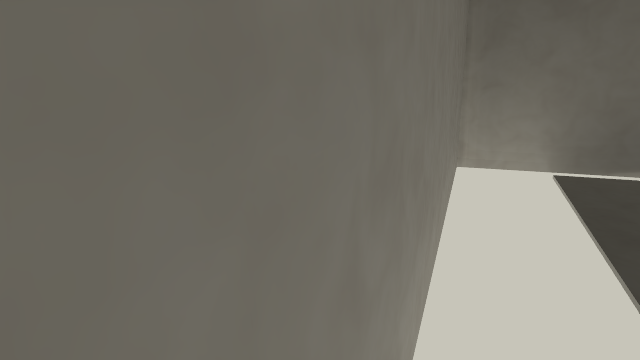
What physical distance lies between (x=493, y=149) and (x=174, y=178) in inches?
249.27

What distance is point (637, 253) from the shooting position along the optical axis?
312.5 cm

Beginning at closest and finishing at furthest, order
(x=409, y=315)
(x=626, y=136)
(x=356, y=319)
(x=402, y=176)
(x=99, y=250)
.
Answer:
1. (x=99, y=250)
2. (x=356, y=319)
3. (x=402, y=176)
4. (x=409, y=315)
5. (x=626, y=136)

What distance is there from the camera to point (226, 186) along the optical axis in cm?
35.7

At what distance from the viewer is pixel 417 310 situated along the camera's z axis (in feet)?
6.996

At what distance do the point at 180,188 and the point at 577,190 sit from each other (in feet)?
18.975

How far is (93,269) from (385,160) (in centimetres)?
86.0

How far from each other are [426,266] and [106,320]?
2.438 meters

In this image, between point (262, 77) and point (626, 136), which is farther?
point (626, 136)

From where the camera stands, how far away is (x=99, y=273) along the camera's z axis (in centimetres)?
23.9

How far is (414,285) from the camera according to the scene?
1.890 meters

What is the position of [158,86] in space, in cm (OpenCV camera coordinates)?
(-13.1, -7.6, 27.1)

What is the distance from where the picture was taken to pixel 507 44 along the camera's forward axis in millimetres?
5254

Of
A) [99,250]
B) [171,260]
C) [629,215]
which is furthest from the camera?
[629,215]

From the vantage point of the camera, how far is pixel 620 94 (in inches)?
191.89

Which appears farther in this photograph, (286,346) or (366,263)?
(366,263)

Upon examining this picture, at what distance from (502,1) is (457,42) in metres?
2.422

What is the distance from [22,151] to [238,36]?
0.228m

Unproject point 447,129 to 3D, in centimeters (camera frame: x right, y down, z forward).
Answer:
(123.5, -48.9, 324.5)

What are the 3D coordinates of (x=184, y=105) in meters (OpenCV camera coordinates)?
(-0.120, -0.066, 0.297)

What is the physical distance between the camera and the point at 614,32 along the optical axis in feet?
15.431

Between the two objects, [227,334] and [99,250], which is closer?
[99,250]

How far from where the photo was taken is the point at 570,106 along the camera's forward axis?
515.8 cm
